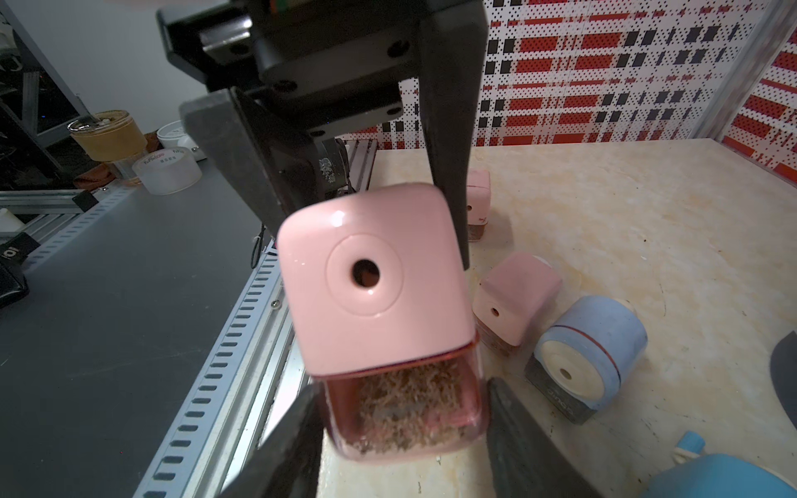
Please tell me if, in the camera image, the end effector must shift up or down to be aimed at the pink sharpener at (369,250).
(A) up
(B) down
A
What lateral correction lines the TCP up with the pink sharpener at (369,250)?
Left: 0.9 cm.
